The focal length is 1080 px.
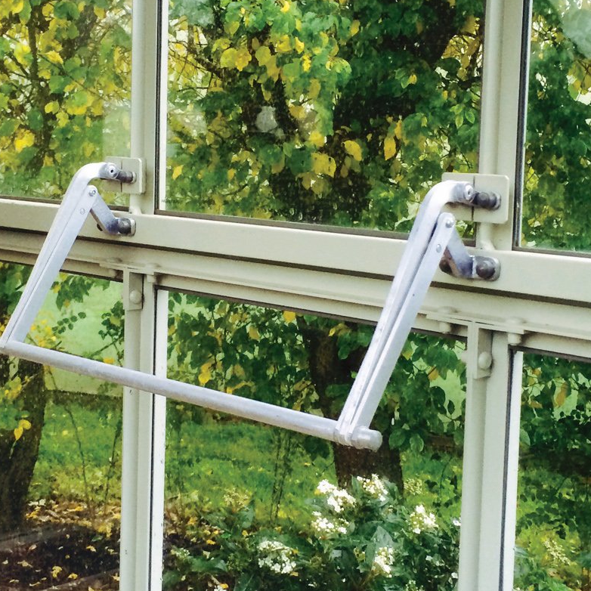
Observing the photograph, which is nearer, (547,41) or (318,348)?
(547,41)

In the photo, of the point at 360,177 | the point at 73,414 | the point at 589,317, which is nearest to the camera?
the point at 589,317

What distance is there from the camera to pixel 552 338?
1364 millimetres

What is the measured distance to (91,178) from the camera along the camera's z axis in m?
1.79

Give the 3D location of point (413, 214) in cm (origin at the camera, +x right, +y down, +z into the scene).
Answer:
(17, -12, 153)

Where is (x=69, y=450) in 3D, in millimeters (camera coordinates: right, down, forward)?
(-439, 301, 2088)

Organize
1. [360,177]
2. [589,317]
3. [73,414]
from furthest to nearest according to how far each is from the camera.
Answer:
1. [73,414]
2. [360,177]
3. [589,317]

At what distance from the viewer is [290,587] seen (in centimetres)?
172

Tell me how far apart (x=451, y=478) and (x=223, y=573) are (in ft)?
1.63

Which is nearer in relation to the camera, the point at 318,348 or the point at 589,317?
the point at 589,317

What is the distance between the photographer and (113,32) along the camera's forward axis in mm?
1912

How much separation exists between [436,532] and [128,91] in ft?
3.03

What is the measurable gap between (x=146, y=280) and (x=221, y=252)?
22 cm

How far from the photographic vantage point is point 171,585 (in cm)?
190

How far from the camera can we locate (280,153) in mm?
1679

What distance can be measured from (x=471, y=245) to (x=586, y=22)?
1.03 feet

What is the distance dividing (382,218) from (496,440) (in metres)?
0.35

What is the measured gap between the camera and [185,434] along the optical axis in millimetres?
1859

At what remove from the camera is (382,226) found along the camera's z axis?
1559mm

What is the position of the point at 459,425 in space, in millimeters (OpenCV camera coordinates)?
(225, 178, 1509)

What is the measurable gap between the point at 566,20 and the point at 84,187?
835 millimetres

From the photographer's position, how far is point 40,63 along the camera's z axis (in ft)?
6.74

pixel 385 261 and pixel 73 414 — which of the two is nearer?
pixel 385 261
